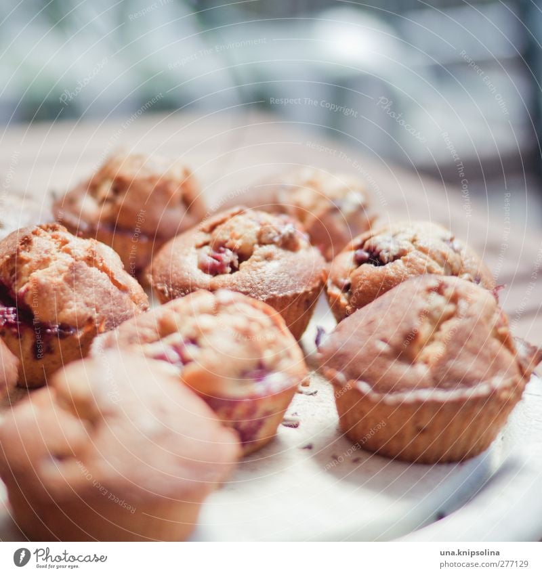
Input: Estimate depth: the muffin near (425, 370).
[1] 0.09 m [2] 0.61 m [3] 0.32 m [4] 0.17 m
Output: [3]
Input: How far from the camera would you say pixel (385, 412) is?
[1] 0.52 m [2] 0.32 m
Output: [2]
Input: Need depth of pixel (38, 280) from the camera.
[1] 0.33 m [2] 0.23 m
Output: [1]
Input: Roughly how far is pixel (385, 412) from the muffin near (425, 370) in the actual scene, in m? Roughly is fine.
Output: 0.02 m
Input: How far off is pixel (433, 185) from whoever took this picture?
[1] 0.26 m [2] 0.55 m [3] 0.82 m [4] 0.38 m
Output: [4]
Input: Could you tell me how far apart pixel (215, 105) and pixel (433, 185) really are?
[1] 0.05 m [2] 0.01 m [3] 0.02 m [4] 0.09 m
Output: [4]
